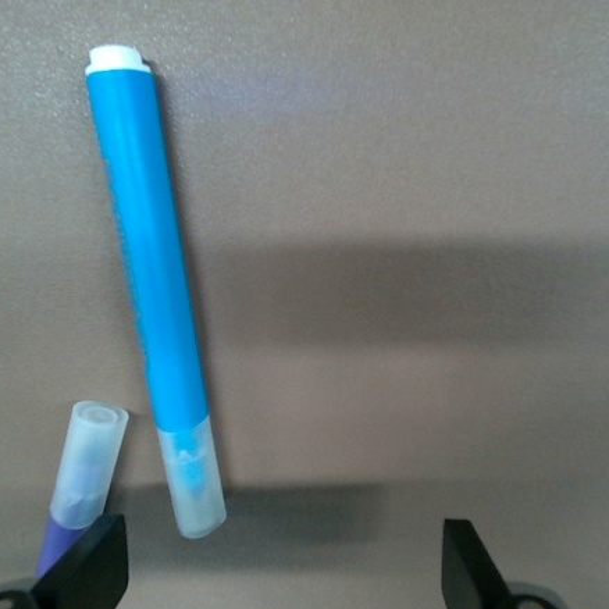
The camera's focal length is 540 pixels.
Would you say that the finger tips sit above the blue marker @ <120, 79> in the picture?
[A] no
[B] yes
A
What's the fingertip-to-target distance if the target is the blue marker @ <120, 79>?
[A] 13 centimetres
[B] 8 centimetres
A
